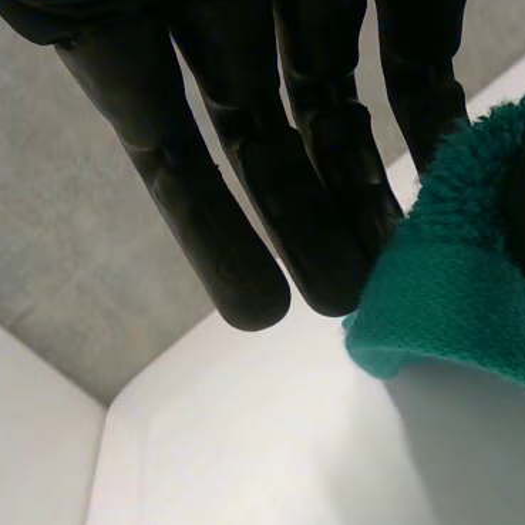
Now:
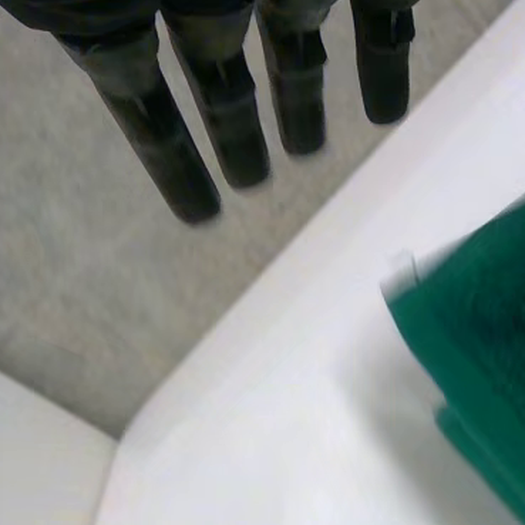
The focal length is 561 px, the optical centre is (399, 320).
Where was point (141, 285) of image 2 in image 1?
[146, 285]
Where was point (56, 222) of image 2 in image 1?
[84, 225]
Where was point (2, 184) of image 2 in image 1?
[46, 189]
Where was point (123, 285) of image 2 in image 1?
[131, 283]
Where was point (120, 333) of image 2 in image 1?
[122, 324]
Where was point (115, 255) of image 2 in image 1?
[129, 258]
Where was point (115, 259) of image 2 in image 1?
[129, 261]
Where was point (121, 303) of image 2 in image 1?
[127, 299]
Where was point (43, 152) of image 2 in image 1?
[84, 168]
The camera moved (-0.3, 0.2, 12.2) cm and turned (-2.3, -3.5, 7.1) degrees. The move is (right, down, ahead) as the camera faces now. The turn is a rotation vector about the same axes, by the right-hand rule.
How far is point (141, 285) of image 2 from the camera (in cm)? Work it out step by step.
Match in image 1: (146, 285)
Lens distortion: small
Without the rotation = (146, 285) rotated by (2.3, 3.5, -7.1) degrees = (182, 292)
Shift in x = 182 - 141 = 41 px
Pixels from centre = 182 - 399 = -217 px
Depth = (focal length · move right - pixels from centre · move ahead) / shift = (561 · (-0.3) - (-217) · 12.2) / 41 = (-168.3 - (-2647.4)) / 41 = 2479.1 / 41 = 60.5 cm
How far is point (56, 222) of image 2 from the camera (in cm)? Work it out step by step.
Match in image 1: (84, 225)
Lens distortion: small
Without the rotation = (84, 225) rotated by (2.3, 3.5, -7.1) degrees = (116, 242)
Shift in x = 116 - 56 = 60 px
Pixels from centre = 116 - 399 = -283 px
Depth = (focal length · move right - pixels from centre · move ahead) / shift = (561 · (-0.3) - (-283) · 12.2) / 60 = (-168.3 - (-3452.6)) / 60 = 3284.3 / 60 = 54.7 cm
